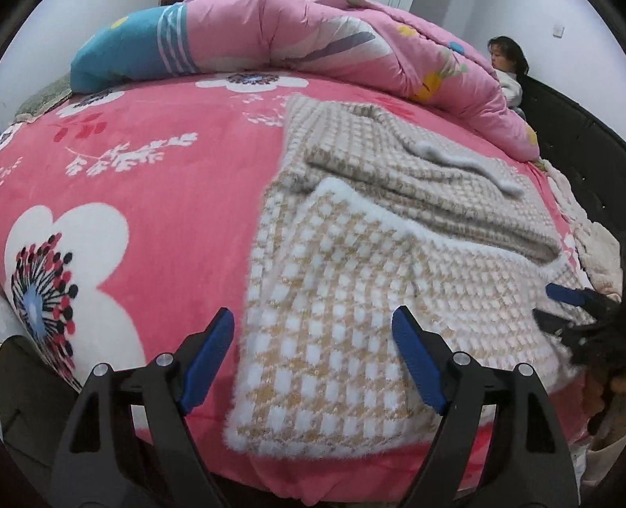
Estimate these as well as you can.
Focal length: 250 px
[request] What's the depth of point 219,358 in this frame in cm? A rough figure will do. Answer in a sentence.
[reply] From the look of it, point 219,358 is 9 cm from the camera.
[request] Does point 499,355 lie beyond 20 cm of the camera? (yes/no)
[reply] No
[request] From the camera, how far is point 447,170 in cm? A rough figure will do. Answer in a sentence.
[reply] In camera coordinates, point 447,170 has a depth of 23 cm.
[request] what is distance between point 418,239 and point 447,170
I need it in cm. A rough figure will do. Answer in a sentence.
[reply] A string stretched from point 418,239 to point 447,170 would measure 12 cm.
